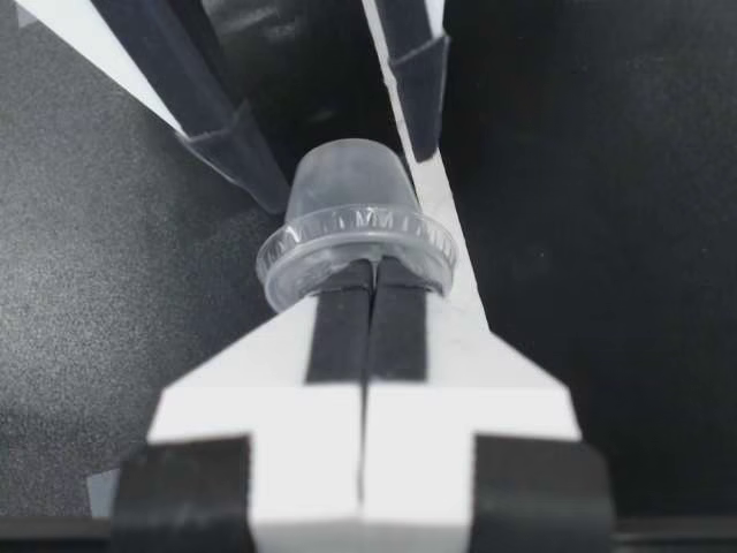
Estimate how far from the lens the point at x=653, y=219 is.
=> 17 centimetres.
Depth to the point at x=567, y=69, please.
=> 19 centimetres.
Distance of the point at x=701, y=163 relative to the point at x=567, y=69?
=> 4 centimetres.
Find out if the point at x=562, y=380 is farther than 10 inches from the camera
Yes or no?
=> No.
